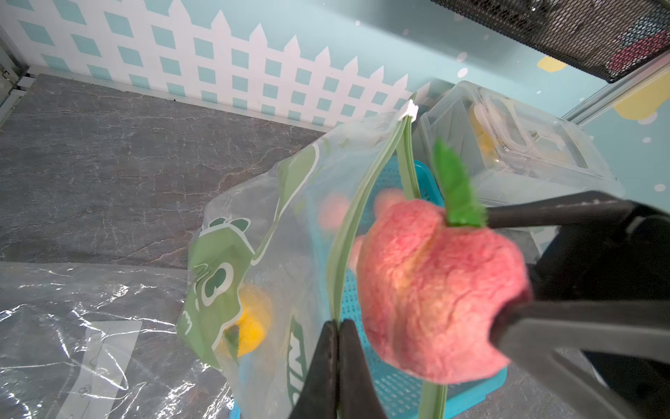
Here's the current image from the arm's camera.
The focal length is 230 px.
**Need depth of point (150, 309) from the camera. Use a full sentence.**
Relative to the camera, point (150, 309) sits at a depth of 30.3 cm.

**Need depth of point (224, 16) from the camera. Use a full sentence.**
Relative to the camera, point (224, 16) sits at a depth of 38.1 cm.

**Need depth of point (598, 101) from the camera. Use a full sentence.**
Relative to the camera, point (598, 101) sits at a depth of 60.0 cm.

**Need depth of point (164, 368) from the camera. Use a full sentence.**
Relative to the camera, point (164, 368) sits at a depth of 28.3 cm.

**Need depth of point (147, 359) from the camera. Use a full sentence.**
Relative to the camera, point (147, 359) sits at a depth of 28.2 cm.

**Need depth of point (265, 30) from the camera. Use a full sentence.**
Relative to the camera, point (265, 30) sits at a depth of 40.4 cm.

